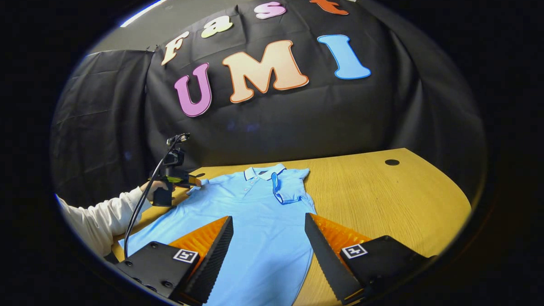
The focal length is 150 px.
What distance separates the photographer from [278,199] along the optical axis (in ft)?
1.092

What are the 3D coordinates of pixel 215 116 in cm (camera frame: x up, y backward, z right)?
(20.4, -66.0, -27.6)

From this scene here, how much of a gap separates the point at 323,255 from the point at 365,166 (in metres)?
0.438

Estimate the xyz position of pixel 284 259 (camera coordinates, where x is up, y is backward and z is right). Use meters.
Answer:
(-0.182, -0.164, 0.020)

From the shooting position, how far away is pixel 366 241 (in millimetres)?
73

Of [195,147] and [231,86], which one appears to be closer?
[231,86]

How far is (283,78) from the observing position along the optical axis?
1.748 ft

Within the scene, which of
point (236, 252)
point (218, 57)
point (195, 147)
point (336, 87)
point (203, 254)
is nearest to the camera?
point (203, 254)

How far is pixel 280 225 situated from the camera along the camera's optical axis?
251 millimetres

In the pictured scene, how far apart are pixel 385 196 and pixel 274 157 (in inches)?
19.91

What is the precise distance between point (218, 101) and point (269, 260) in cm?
70.5

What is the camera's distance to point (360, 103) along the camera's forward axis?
48.1cm

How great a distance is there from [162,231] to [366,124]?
2.607 feet

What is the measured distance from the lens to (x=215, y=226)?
11.2 centimetres

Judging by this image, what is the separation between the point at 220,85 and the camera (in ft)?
1.961

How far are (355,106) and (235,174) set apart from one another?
0.587 meters

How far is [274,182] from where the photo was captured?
0.413m

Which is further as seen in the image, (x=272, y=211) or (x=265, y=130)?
(x=265, y=130)

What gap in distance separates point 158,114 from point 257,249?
3.408 feet

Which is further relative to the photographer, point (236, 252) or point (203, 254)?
point (236, 252)

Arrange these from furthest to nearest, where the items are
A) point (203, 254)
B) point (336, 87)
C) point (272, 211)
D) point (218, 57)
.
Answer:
1. point (218, 57)
2. point (336, 87)
3. point (272, 211)
4. point (203, 254)

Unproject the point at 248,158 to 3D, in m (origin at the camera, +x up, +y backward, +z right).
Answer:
(-0.030, -0.709, -0.116)

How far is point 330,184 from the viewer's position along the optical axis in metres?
0.366
